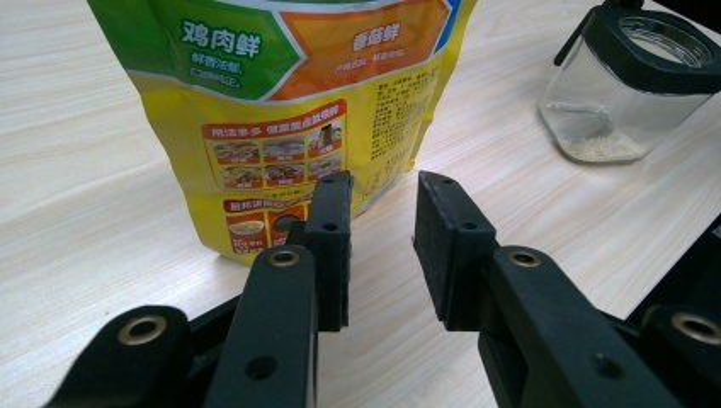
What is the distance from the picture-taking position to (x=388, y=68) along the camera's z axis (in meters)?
0.134

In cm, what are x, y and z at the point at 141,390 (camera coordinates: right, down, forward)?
(-2.9, 2.4, 4.8)

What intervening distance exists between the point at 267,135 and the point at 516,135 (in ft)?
0.730

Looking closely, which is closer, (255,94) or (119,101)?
(255,94)

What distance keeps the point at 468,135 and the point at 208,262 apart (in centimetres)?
19.9

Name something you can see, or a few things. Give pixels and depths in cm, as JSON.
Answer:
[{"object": "pouch", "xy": [298, 111], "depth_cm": 12.1}]

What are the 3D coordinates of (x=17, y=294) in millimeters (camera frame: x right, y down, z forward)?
(-158, 42, 169)

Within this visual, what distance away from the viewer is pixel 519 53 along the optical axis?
359 millimetres

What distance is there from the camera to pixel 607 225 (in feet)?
0.800

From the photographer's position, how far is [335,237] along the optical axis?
0.079 metres

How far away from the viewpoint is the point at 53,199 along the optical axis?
0.199 meters

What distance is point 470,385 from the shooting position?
0.568 feet

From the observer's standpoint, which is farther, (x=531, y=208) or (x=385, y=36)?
(x=531, y=208)

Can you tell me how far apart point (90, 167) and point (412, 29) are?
7.89 inches

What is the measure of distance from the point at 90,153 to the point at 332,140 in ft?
0.562

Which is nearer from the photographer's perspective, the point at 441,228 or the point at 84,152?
the point at 441,228

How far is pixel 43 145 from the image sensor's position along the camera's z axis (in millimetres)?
219

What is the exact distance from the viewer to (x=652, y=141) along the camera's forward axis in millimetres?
267
